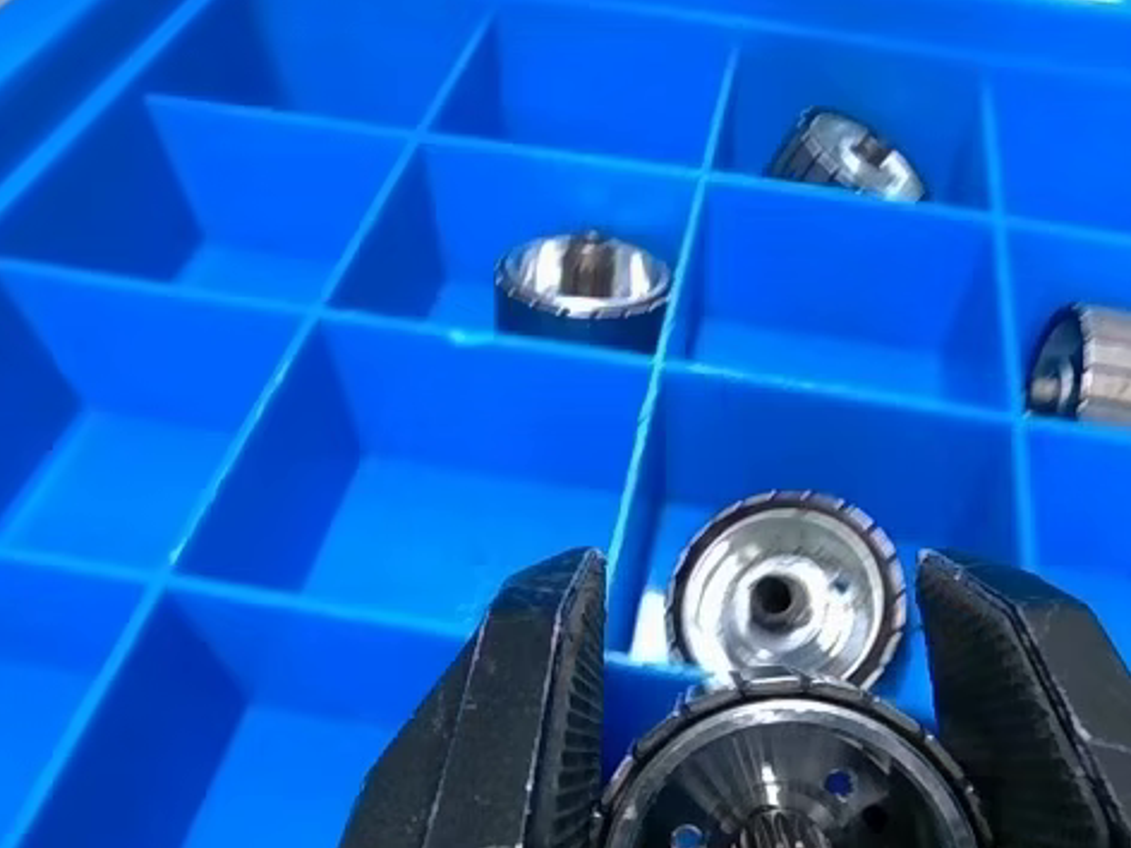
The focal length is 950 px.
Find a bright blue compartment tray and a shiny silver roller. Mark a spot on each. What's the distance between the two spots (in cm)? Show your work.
Bright blue compartment tray: pixel (152, 386), depth ≈ 16.3 cm
Shiny silver roller: pixel (588, 286), depth ≈ 17.0 cm
Difference in the image plane ≈ 7.7 cm
Depth difference = 17.0 - 16.3 = 0.7 cm
Total distance = √(difference in the image plane² + depth difference²) = √(7.7² + 0.7²) = 7.7 cm
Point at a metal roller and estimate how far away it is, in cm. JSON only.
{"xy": [1110, 367], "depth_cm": 15.3}
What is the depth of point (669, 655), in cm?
13.4
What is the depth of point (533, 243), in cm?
17.3
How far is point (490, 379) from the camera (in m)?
0.151
